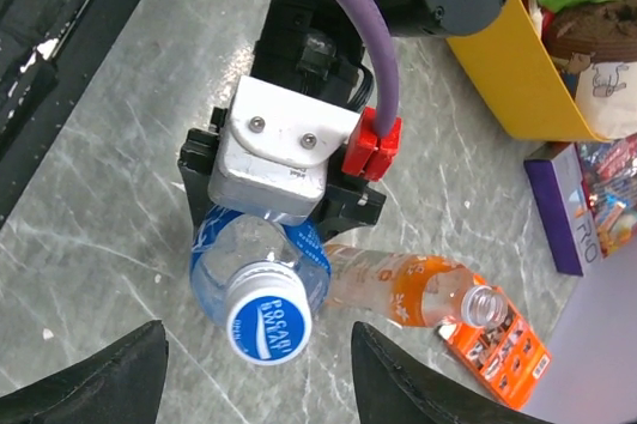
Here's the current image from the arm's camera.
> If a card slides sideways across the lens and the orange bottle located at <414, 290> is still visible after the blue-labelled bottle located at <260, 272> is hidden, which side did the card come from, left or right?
Left
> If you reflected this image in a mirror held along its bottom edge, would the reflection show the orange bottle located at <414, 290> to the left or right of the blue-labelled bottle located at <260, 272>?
Right
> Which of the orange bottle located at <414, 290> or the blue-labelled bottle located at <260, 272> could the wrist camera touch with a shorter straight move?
The blue-labelled bottle
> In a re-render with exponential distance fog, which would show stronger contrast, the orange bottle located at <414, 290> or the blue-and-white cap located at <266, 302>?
The blue-and-white cap
